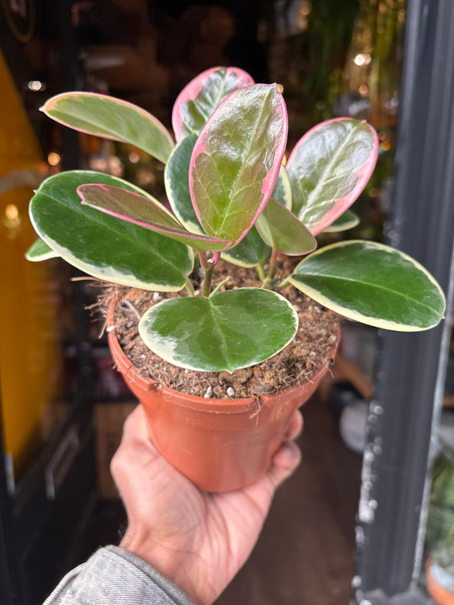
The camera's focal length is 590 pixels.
camera-to-terracotta pot at column 213, row 426 distance: 313 mm.
the pot rim at column 198, row 399 distance from lens: 296 mm.
distance from the terracotta pot at column 213, row 426 to the pot rim at column 198, row 399: 26 mm.
distance from camera to the potted plant at column 215, row 236: 281 mm.
